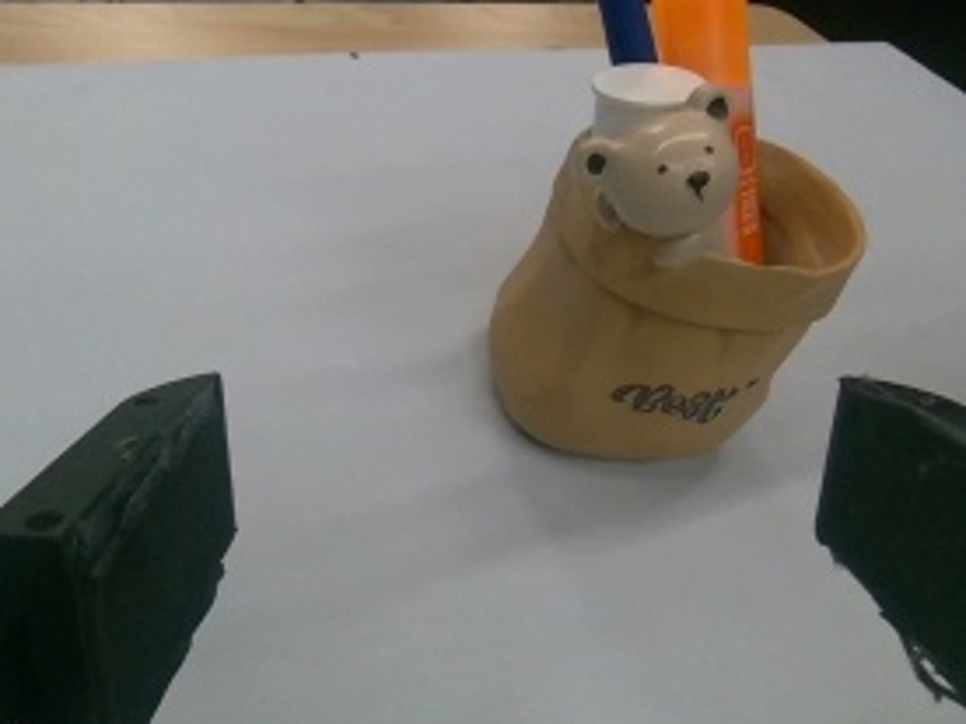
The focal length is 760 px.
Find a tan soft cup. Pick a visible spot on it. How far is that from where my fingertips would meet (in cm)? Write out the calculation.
Where the fingertips would meet: at (512, 456), depth ≈ 11.4 cm
Tan soft cup: at (642, 348), depth ≈ 19.1 cm
Ahead = object depth - fingertip depth = 19.1 - 11.4 = 7.7 cm
Right of the fingertips ≈ 3.9 cm
Down from the fingertips ≈ -2.2 cm
Total distance = √(ahead² + right² + down²) = √(7.7² + 3.9² + (-2.2)²) = 8.9 cm
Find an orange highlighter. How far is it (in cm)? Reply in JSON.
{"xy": [701, 40], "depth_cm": 18.7}
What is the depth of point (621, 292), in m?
0.18
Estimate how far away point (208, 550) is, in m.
0.09
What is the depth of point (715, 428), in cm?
21.6
